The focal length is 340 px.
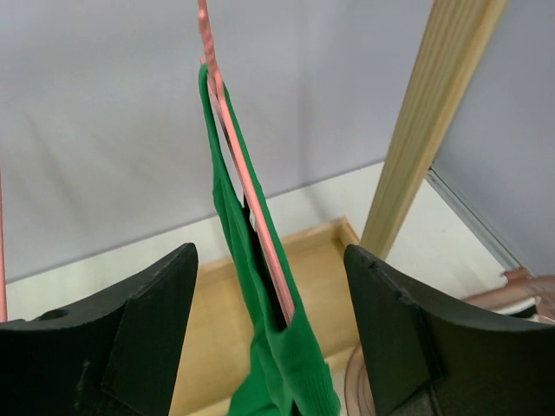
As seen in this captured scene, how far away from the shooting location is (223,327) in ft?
1.89

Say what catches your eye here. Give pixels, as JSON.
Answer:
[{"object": "thin pink wire hanger", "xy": [248, 178]}]

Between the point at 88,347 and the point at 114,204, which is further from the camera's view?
the point at 114,204

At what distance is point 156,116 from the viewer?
20.21 inches

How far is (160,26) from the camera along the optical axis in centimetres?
42.4

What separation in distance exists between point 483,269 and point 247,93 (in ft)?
1.73

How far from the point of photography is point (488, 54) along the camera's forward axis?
1.961 ft

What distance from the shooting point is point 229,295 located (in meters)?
0.61

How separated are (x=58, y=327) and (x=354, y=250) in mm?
108

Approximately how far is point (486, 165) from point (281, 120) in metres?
0.43

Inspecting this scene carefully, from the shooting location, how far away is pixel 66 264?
2.229 ft

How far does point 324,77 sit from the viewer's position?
57.3 cm

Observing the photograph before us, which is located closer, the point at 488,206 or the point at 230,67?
the point at 230,67

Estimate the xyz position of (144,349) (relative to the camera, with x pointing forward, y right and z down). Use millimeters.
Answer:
(91, -36, 37)

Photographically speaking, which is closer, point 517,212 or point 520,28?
point 520,28

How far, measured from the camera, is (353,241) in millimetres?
613

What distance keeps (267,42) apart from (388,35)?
21.6 centimetres

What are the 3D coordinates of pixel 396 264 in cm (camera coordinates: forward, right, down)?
(63.5, 22.2, 10.1)
